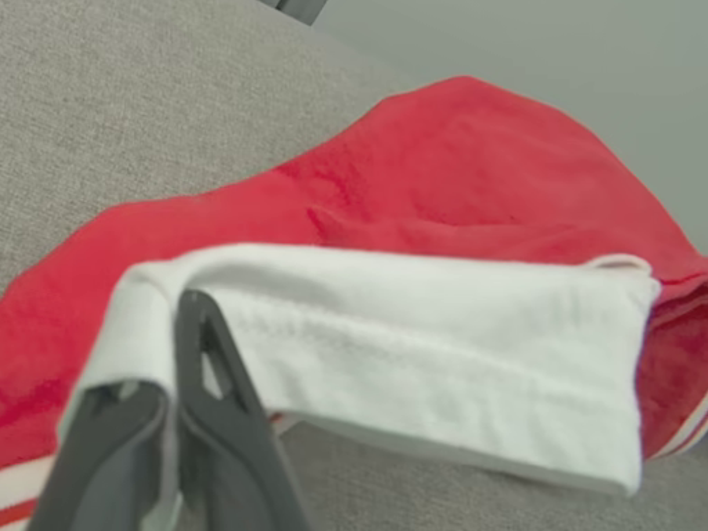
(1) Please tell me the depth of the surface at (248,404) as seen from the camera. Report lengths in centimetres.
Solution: 8.3
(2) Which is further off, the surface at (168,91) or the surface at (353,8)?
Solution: surface at (353,8)
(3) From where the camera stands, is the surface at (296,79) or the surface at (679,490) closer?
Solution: surface at (679,490)
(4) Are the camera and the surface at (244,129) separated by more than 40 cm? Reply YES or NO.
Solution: NO
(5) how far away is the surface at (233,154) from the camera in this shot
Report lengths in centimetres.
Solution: 27.1
